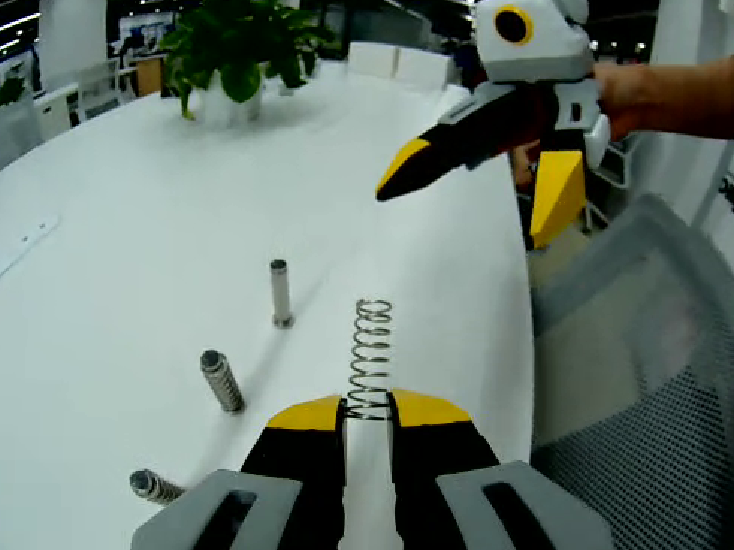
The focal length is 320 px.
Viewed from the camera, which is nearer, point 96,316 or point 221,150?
point 96,316

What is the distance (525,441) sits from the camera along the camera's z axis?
189 mm

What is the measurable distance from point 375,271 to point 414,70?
4.322 feet

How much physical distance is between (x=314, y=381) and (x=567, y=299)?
9.59 inches

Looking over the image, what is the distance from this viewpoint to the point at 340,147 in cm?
52.0

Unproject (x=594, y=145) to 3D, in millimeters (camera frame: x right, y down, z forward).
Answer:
(124, -67, 129)

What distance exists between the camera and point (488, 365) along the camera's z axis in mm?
238

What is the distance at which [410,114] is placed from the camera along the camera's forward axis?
2.520 feet

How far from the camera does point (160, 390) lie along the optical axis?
0.181 m

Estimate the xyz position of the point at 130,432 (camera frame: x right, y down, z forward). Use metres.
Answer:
(-0.158, 0.112, 0.151)

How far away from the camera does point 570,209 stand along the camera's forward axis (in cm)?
13.2

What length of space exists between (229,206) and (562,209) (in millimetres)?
345

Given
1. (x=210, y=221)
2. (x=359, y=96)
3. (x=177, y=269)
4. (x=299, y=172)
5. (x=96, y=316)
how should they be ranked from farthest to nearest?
1. (x=359, y=96)
2. (x=299, y=172)
3. (x=210, y=221)
4. (x=177, y=269)
5. (x=96, y=316)

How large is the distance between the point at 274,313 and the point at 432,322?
5.15 inches

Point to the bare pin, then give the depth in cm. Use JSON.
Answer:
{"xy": [280, 292], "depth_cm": 21.8}

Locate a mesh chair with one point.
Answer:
(648, 378)

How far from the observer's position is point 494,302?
0.955 feet

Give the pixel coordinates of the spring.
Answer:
[369,356]

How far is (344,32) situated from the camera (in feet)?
14.611

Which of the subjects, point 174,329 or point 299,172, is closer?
point 174,329
